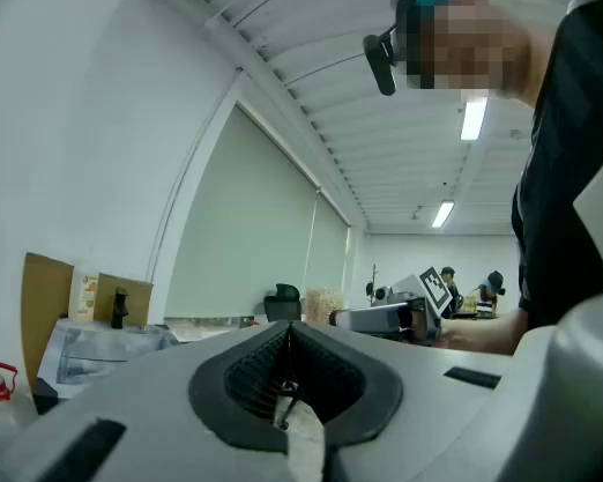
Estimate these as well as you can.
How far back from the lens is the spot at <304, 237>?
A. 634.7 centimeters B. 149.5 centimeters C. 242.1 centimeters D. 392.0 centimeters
C
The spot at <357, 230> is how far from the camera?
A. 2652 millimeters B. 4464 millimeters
B
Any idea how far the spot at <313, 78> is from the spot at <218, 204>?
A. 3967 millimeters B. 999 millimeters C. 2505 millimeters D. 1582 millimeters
D
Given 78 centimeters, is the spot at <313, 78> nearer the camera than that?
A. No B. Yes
A
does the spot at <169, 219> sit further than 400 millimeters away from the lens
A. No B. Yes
B
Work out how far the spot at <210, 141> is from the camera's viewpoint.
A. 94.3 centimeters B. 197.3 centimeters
A
